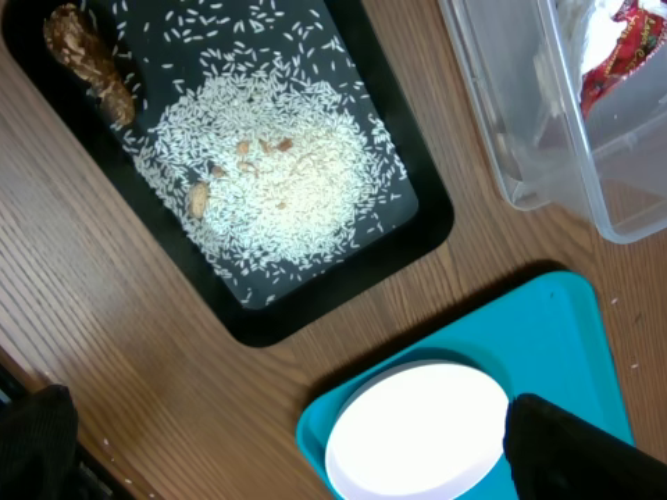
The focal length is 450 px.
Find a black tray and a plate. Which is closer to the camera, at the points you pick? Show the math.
Black tray: at (263, 306), depth ≈ 37.0 cm
Plate: at (417, 431), depth ≈ 44.9 cm
Compare the depths: 37.0 < 44.9
Closer: black tray
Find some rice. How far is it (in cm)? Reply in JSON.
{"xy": [263, 181], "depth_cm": 32.8}
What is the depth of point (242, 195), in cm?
32.9
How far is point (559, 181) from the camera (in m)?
0.313
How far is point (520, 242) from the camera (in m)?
0.390
